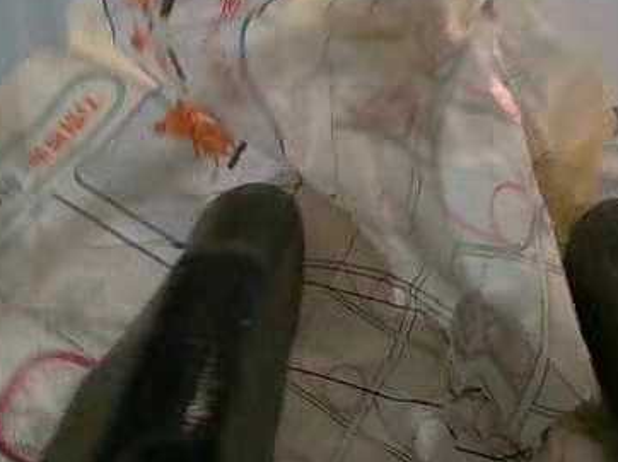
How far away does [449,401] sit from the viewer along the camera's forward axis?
0.093 metres

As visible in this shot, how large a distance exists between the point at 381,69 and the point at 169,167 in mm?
37

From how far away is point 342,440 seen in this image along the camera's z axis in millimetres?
94

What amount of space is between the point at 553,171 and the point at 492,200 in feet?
0.087

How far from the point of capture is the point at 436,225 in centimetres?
9.0

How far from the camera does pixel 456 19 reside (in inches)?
3.65

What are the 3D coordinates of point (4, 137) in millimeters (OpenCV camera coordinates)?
(-46, -15, 112)

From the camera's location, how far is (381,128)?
0.321 ft

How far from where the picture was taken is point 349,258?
0.334ft

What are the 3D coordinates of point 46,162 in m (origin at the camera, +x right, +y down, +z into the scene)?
(-0.040, -0.011, 0.112)

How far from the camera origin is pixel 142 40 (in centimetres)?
11.4

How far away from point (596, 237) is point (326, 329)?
40 mm

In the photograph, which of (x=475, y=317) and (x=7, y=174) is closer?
(x=475, y=317)

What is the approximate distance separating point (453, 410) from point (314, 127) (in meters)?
0.045

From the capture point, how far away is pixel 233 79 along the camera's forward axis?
0.109 metres

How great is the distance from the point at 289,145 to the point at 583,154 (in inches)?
1.81

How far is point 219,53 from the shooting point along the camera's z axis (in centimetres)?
10.9

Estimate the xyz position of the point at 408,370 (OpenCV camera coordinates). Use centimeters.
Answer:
(1.4, 1.9, 9.6)

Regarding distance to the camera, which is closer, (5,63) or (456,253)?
(456,253)

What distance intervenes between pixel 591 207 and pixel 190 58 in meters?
0.066

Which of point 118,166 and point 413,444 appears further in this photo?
point 118,166
